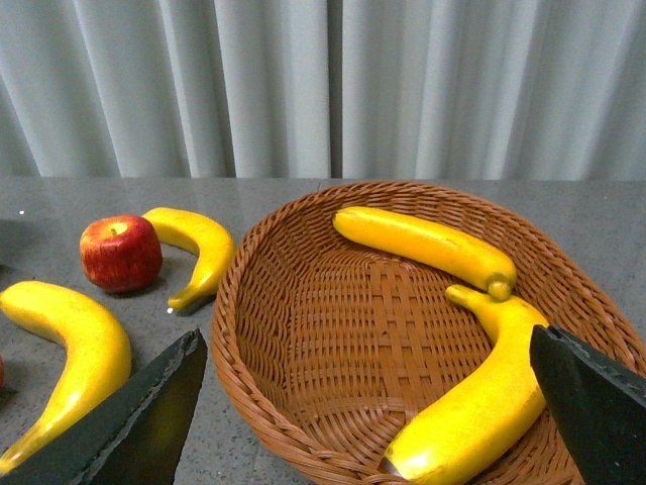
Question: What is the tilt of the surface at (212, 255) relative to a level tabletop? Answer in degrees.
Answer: approx. 7 degrees

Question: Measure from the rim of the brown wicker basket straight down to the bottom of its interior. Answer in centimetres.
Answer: approx. 5.9 centimetres

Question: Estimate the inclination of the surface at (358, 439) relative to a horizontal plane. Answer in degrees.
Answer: approx. 1 degree

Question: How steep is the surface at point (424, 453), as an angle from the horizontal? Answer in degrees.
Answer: approx. 7 degrees

